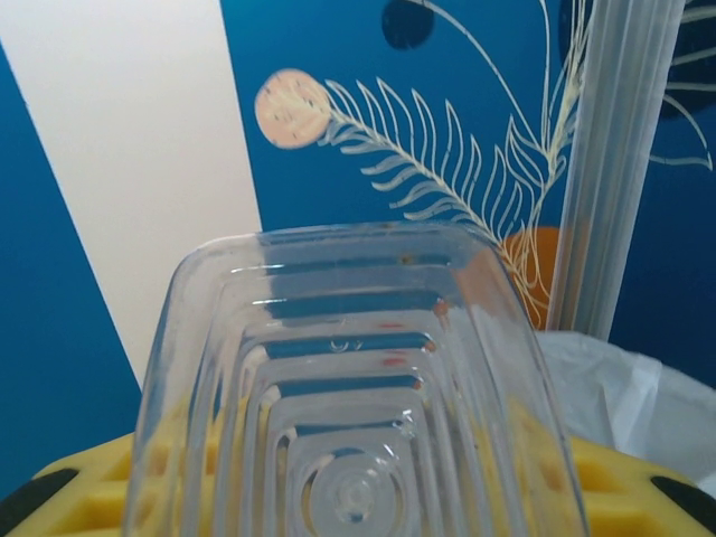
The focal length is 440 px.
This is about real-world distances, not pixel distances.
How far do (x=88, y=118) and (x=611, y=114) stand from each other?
0.355m

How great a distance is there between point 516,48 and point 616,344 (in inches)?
10.35

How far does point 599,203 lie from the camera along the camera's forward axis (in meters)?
0.350

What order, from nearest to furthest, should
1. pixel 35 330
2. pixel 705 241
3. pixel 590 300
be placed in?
pixel 705 241 < pixel 35 330 < pixel 590 300

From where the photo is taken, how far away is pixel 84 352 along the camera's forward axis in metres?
0.335

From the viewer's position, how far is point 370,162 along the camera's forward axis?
12.52 inches

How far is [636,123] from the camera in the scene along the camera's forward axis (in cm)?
31.2

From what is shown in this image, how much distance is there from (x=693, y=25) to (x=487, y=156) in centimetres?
14.1

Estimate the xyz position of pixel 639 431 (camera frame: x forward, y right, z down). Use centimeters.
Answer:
(26.3, 17.1, 9.8)

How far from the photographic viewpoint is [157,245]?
0.310 m

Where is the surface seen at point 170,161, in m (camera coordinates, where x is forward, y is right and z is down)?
(0.288, -0.122, -0.070)

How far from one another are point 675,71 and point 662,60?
0.41 inches

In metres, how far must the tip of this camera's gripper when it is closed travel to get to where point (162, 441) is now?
0.040

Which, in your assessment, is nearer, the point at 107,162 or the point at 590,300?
the point at 107,162

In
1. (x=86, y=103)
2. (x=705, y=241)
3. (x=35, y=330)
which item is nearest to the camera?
(x=86, y=103)

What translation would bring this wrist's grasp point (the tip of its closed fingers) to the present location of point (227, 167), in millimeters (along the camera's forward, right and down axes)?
(203, -88, -102)

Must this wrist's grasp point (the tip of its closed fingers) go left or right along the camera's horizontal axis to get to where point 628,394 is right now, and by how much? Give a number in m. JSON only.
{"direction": "right", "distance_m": 0.165}

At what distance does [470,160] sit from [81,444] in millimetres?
399

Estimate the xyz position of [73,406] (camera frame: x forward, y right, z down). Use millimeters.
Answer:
(353, -229, 112)

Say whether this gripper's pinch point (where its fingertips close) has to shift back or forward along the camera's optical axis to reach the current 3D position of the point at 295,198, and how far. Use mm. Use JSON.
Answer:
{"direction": "forward", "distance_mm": 223}

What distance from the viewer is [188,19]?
25.7 cm

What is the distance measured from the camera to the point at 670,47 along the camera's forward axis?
0.280 m

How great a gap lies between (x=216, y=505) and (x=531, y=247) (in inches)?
14.48

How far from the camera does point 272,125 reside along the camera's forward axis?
0.292 m

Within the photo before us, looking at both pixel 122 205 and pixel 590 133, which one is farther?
pixel 590 133

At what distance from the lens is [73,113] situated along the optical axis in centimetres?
26.5

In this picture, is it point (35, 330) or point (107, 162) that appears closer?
point (107, 162)
